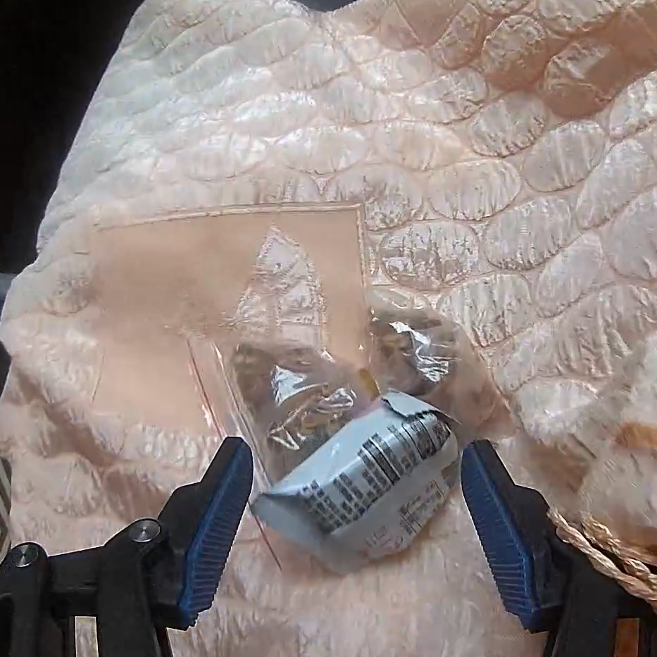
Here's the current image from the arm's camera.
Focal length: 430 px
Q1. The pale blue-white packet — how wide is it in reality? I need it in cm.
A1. 6.3 cm.

